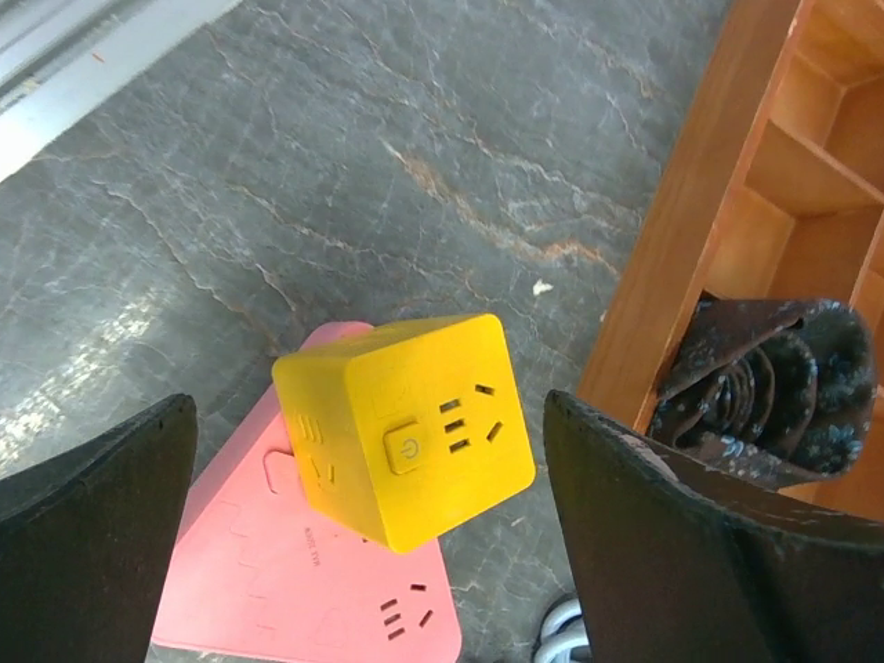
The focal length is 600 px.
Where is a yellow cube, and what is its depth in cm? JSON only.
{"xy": [401, 401], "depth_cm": 17.1}
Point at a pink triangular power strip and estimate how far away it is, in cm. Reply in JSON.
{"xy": [290, 593], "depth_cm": 21.5}
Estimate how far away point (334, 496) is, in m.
0.19
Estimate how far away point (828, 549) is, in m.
0.06
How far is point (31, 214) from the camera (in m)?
0.23
